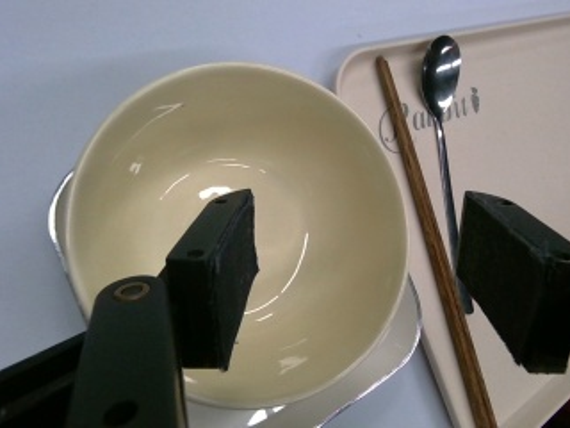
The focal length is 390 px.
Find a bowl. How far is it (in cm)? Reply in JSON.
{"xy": [230, 127], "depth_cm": 16.8}
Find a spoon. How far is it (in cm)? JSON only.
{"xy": [440, 70], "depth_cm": 25.6}
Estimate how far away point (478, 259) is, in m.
0.096
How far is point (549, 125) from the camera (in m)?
0.324
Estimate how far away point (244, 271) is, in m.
0.094
